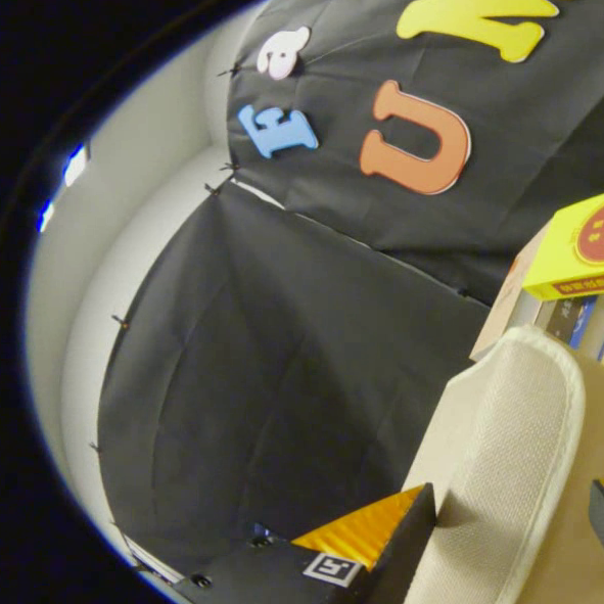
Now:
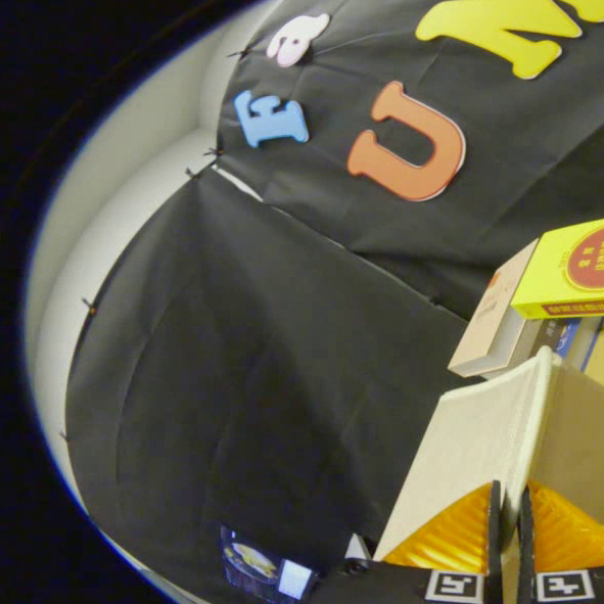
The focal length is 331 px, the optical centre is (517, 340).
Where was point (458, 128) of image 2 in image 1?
[459, 118]
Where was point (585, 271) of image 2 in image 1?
[595, 245]
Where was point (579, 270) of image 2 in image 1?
[590, 244]
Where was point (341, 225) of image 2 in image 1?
[364, 225]
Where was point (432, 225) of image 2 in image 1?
[451, 216]
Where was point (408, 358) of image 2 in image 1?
[440, 351]
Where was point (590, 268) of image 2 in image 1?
[600, 241]
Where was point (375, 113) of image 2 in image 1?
[377, 113]
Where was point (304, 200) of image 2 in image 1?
[324, 205]
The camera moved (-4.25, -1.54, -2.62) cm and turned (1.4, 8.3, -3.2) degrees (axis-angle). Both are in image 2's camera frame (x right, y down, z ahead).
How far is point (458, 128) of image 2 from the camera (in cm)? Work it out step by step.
Match in image 1: (459, 118)
Lens distortion: too large to triangulate
Depth ≈ 54.9 cm
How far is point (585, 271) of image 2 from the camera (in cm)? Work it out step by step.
Match in image 1: (595, 245)
Lens distortion: too large to triangulate
Depth ≈ 41.9 cm
